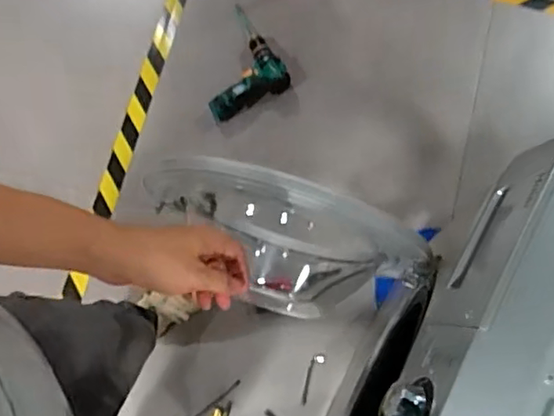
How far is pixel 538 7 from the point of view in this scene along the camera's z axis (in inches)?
57.64

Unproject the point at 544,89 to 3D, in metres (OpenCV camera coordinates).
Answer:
(0.668, -0.296, 1.421)

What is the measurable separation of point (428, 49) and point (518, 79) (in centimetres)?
23.9

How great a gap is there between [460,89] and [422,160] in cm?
23.5

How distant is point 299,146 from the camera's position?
1.352 metres

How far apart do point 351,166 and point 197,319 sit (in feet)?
1.582

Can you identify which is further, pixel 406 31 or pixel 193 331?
pixel 406 31

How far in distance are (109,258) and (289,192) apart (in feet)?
0.928

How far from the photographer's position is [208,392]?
49.40 inches

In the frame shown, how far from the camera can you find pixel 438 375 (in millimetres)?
497

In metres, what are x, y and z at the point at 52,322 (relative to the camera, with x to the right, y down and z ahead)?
(-0.217, 0.111, 0.590)

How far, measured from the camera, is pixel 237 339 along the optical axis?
129.0 centimetres

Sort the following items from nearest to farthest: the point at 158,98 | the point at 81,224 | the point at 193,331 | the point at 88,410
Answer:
the point at 81,224 < the point at 88,410 < the point at 193,331 < the point at 158,98

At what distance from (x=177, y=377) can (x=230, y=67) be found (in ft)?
2.381

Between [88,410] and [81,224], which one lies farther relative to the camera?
[88,410]

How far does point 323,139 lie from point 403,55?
30.9 cm

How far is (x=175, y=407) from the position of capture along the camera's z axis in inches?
49.19

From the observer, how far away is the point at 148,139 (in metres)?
1.409

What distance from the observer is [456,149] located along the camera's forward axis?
1374mm

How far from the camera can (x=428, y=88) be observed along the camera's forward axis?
141.5 centimetres

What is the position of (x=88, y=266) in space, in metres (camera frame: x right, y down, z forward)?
(-0.143, 0.045, 0.462)

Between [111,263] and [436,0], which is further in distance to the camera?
[436,0]

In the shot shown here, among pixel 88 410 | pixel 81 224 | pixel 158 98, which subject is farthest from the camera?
pixel 158 98
